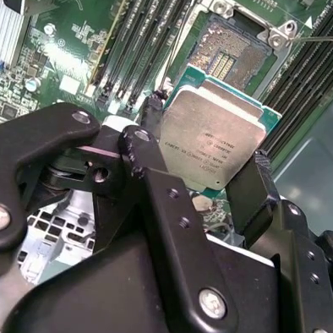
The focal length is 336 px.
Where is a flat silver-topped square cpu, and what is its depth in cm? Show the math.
Location: (217, 148)
Endpoints: (164, 110), (249, 158)
Size in the image = √((249 − 164)² + (158 − 110)²) = 98 px
Actual size ≈ 4.4 cm
Depth = focal length × actual size ÷ size in the image = 336 × 4.4 ÷ 98 = 15.1 cm
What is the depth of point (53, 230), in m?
0.320
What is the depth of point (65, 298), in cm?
5.8
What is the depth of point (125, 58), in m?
0.244
